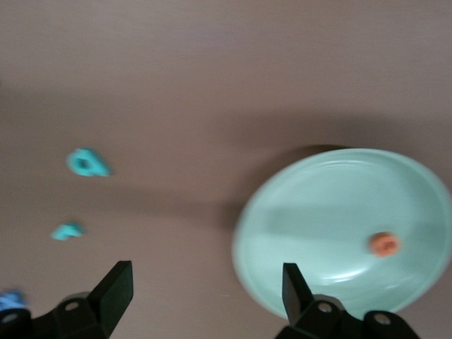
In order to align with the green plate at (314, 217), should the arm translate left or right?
right
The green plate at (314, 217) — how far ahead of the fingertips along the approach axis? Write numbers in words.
eleven centimetres
